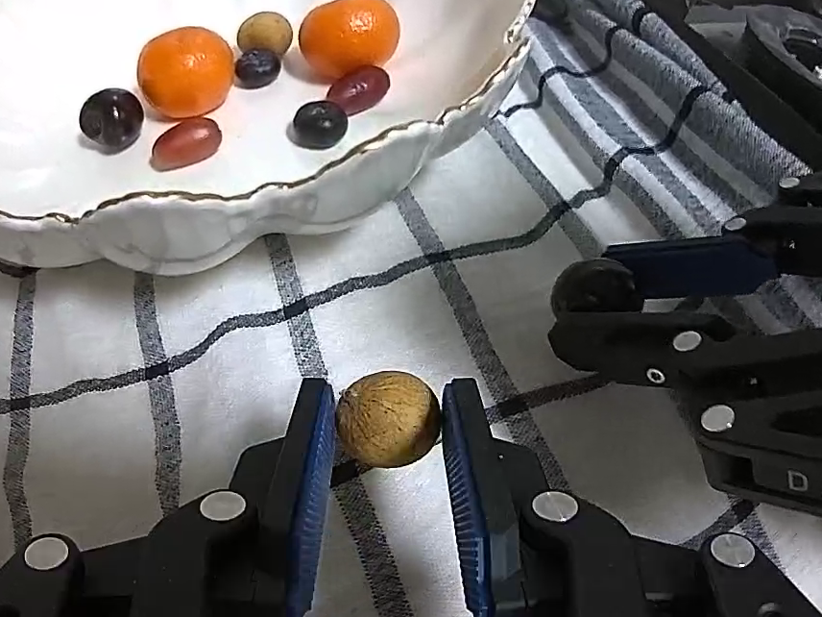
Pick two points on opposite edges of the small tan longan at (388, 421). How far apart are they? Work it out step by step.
Real size ≈ 2.1 cm
Edge pixels: (388, 370), (388, 468)
Apparent size = 468 − 370 = 98 px
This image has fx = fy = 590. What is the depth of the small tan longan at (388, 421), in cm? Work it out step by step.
Distance from the camera = focal length × real size ÷ apparent size = 590 × 2.1 ÷ 98 = 12.6 cm
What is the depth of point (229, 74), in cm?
25.4
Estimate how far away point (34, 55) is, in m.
0.260
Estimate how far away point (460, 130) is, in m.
0.187
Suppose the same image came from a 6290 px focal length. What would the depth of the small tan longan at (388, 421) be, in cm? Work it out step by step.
Distance from the camera = focal length × real size ÷ apparent size = 6290 × 2.1 ÷ 98 = 134.8 cm
